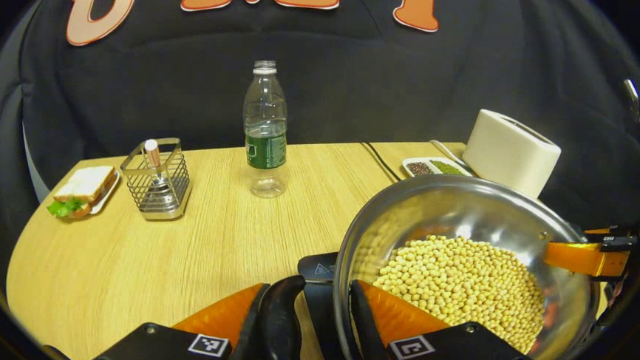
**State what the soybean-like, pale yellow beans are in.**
A shiny metal bowl

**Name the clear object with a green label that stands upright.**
It is a plastic bottle.

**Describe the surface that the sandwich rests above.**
A light wooden table

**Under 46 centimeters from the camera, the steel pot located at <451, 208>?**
yes

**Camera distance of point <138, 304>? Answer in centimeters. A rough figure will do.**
approx. 18 centimeters

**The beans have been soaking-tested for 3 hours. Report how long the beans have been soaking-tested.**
The beans have been soaking-tested for 3 hours.

